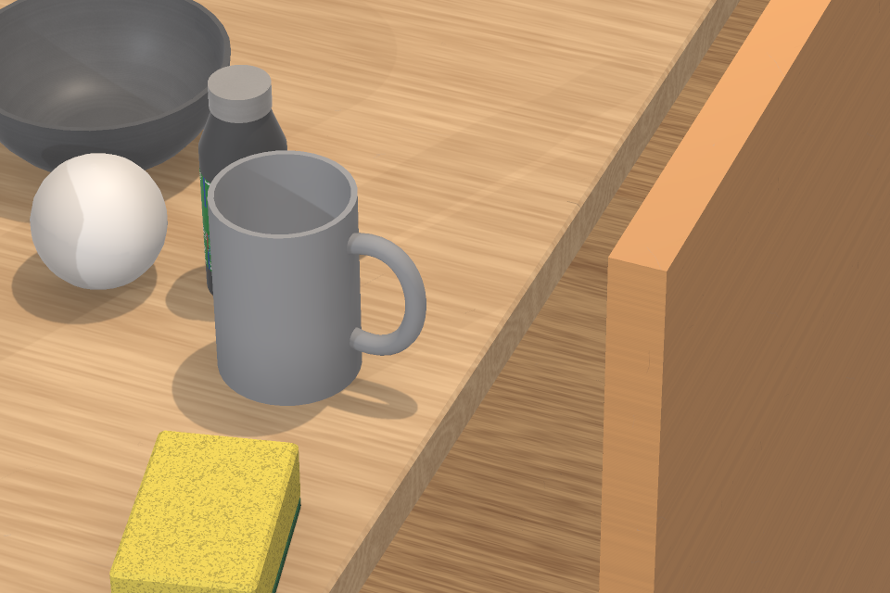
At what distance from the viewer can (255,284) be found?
1.562m

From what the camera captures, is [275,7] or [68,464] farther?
[275,7]

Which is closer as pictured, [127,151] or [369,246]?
[369,246]

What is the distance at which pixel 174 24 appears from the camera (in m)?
1.790

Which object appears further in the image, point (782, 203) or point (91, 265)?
point (91, 265)

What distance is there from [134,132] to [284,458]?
248 mm

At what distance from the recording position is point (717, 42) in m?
3.419

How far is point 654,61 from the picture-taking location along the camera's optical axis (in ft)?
6.006

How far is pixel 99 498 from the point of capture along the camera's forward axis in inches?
61.09

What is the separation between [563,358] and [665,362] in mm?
1903

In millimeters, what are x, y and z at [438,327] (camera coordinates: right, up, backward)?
(-3, -15, -1649)

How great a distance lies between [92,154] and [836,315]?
45.1cm

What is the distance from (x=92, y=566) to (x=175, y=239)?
244mm

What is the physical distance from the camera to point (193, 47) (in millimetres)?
1784

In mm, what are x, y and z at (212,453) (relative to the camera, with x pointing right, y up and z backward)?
(-103, -70, -1518)

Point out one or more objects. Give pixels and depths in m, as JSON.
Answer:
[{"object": "mug", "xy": [297, 279], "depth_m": 1.558}, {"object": "ball", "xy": [98, 221], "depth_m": 1.630}]

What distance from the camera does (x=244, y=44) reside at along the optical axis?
1.847m

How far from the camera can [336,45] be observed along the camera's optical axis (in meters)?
1.845
